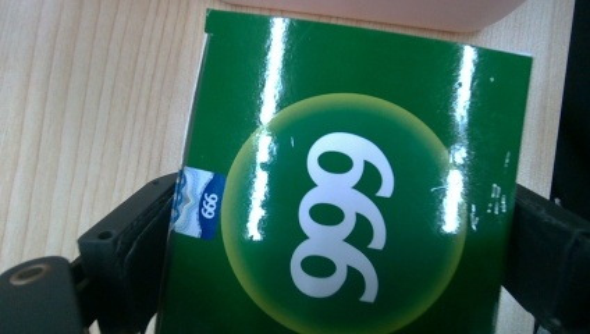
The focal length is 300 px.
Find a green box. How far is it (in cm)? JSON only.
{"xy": [345, 205], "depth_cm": 6.0}
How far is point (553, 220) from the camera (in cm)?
6.3
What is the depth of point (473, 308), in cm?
6.0
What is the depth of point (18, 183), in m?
0.15
